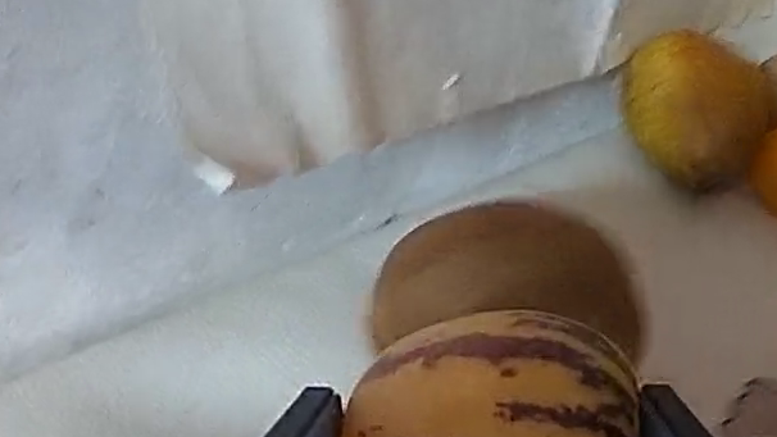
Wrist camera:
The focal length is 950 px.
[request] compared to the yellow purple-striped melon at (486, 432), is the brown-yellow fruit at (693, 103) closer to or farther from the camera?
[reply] farther
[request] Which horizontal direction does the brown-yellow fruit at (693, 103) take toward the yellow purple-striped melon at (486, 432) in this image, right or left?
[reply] left
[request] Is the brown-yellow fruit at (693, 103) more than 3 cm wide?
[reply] Yes
